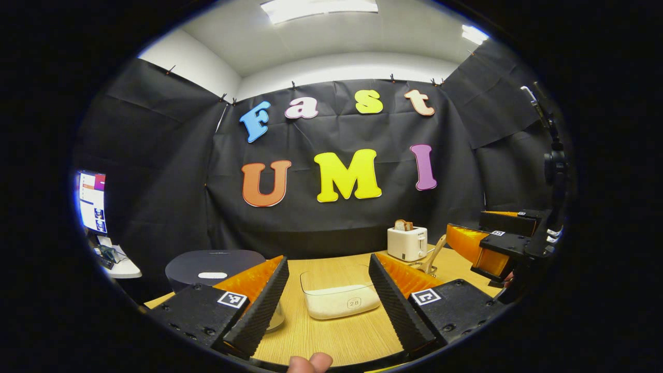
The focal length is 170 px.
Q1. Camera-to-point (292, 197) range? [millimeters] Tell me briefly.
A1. From the lens, point (292, 197) is about 832 mm away.

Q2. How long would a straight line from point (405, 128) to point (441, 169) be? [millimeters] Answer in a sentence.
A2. A straight line from point (405, 128) to point (441, 169) would be 336 mm long.

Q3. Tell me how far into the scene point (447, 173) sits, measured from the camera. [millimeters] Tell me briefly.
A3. Point (447, 173) appears at a camera distance of 756 mm.

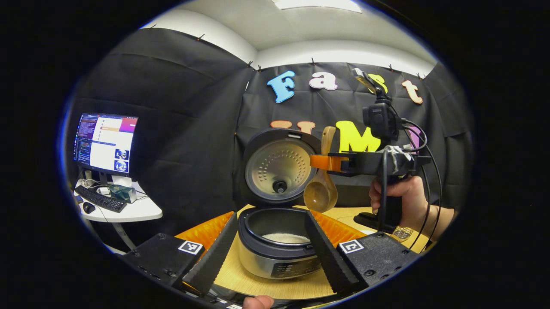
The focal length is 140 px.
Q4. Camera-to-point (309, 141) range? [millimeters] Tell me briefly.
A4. From the lens, point (309, 141) is about 305 mm away.

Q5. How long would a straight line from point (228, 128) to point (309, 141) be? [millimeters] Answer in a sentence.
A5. A straight line from point (228, 128) to point (309, 141) would be 795 mm long.

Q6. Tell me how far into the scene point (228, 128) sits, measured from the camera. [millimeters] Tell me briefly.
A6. Point (228, 128) appears at a camera distance of 951 mm.

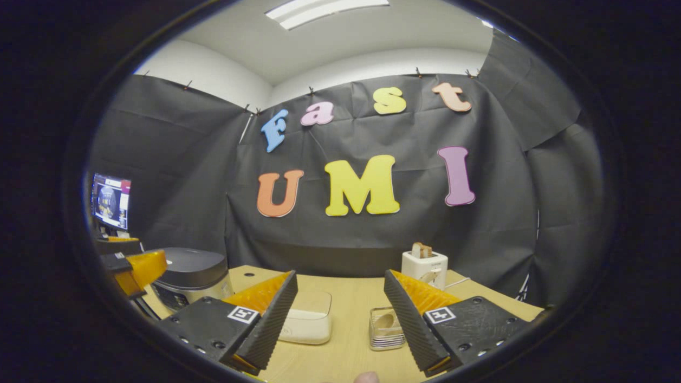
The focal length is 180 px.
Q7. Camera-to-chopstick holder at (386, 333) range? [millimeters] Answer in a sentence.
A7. From the lens, the chopstick holder at (386, 333) is about 208 mm away.

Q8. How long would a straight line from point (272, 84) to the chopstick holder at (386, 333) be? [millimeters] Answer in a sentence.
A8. A straight line from point (272, 84) to the chopstick holder at (386, 333) would be 3273 mm long.

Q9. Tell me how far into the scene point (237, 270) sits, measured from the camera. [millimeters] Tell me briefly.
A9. Point (237, 270) appears at a camera distance of 792 mm.

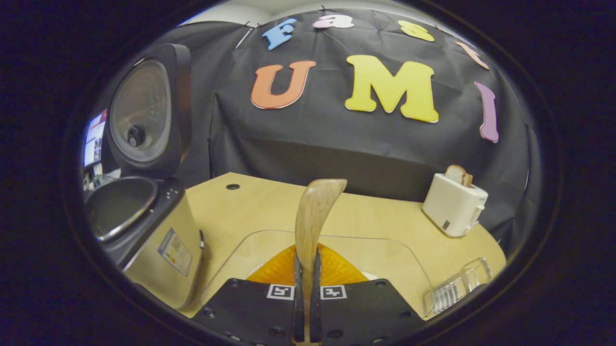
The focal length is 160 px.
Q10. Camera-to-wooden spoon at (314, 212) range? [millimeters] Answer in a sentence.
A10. From the lens, the wooden spoon at (314, 212) is about 104 mm away.

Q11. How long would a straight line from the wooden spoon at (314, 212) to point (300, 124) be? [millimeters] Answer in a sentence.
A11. A straight line from the wooden spoon at (314, 212) to point (300, 124) would be 601 mm long.

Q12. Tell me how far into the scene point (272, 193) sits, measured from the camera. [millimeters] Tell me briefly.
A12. Point (272, 193) appears at a camera distance of 532 mm.

